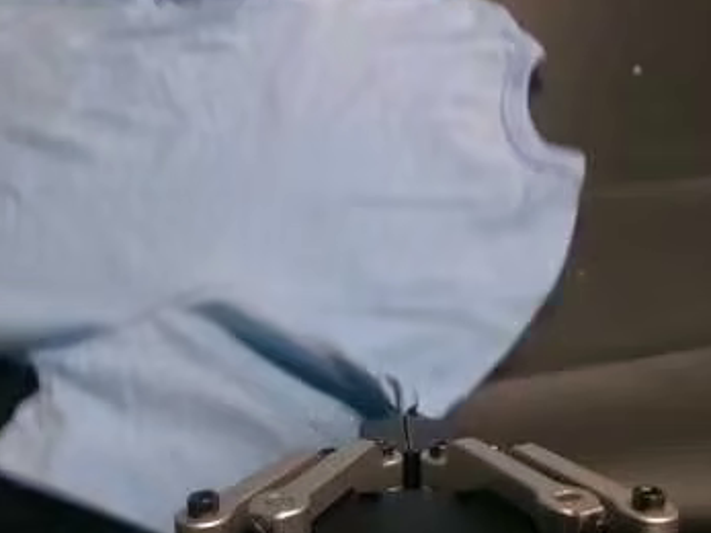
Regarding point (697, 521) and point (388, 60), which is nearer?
point (697, 521)

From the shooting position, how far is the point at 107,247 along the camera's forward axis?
0.35 m

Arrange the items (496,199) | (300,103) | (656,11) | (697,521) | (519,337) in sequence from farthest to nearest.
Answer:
(656,11) → (300,103) → (496,199) → (519,337) → (697,521)

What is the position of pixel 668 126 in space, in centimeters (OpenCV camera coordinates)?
(19.9, -8.9, 42.3)

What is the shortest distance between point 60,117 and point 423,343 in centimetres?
28.5

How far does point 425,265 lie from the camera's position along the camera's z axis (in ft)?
1.09

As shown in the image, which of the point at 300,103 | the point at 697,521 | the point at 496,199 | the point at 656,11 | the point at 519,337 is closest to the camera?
the point at 697,521

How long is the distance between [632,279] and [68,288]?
0.27m

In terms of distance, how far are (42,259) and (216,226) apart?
88 mm

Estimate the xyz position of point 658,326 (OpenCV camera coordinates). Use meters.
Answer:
(0.138, 0.027, 0.303)

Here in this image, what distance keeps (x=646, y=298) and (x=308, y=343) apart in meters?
0.16

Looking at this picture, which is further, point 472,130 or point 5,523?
point 472,130

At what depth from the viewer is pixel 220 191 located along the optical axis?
0.38 m

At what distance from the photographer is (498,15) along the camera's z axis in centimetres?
51.9

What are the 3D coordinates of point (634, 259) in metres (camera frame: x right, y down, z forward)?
(0.140, -0.004, 0.335)

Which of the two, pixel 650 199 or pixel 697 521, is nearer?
pixel 697 521

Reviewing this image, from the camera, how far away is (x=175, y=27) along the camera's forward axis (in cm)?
51.9

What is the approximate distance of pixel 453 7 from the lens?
0.53 meters

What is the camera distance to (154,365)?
0.936ft

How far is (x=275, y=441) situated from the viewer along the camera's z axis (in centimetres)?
26.4

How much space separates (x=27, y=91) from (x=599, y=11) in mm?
440

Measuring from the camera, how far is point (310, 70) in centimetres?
46.4

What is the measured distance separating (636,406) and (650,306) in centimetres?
6.1
